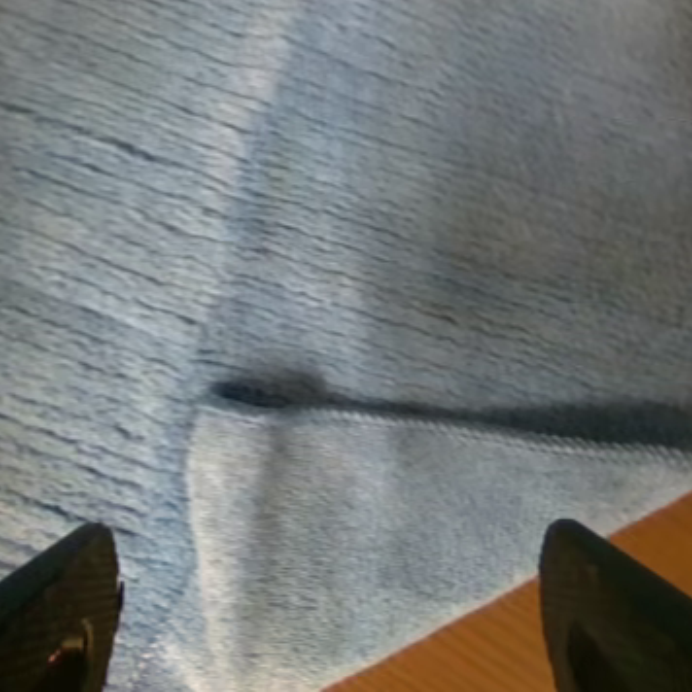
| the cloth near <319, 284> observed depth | 17 centimeters |
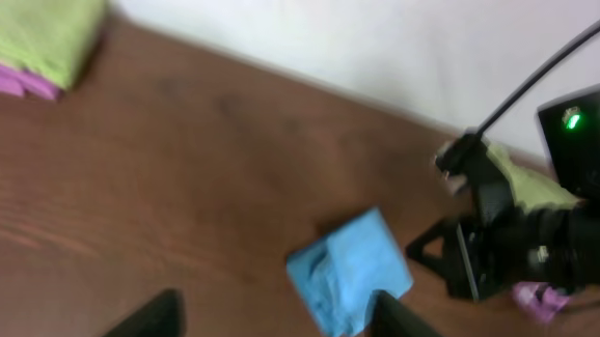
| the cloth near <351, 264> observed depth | 42 centimeters |
